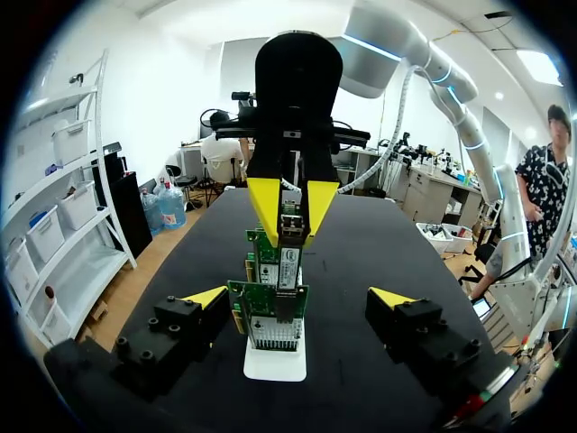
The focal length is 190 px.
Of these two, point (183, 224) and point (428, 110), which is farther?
point (428, 110)

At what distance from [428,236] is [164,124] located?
340.5cm

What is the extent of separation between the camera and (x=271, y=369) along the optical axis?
18.7 cm

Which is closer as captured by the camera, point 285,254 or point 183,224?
point 285,254

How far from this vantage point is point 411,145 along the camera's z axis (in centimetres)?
256.5

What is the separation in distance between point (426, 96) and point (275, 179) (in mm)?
3589

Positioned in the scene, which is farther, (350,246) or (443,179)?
(443,179)

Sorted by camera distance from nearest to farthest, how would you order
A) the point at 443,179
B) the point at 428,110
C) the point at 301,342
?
the point at 301,342
the point at 443,179
the point at 428,110

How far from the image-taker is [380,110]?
2468 mm

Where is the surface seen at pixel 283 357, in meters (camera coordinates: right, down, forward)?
(-0.018, 0.182, 0.204)

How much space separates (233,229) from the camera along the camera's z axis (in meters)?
0.474

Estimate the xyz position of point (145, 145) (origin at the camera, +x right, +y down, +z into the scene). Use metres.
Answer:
(-1.817, -0.899, 1.595)

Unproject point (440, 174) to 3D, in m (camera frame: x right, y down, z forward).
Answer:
(1.775, -0.574, 1.813)

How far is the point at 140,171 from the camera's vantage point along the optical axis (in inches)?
62.91

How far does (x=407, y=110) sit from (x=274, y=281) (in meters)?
3.358

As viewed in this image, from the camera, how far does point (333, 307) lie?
0.291 metres

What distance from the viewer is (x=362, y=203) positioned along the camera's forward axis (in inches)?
26.92

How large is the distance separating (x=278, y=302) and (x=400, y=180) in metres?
2.559

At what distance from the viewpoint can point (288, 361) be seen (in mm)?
200

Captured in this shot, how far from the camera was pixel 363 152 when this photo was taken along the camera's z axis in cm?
236.3

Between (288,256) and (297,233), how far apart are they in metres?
0.016

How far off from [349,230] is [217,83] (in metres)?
3.333

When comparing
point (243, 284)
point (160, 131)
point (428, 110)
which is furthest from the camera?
point (428, 110)
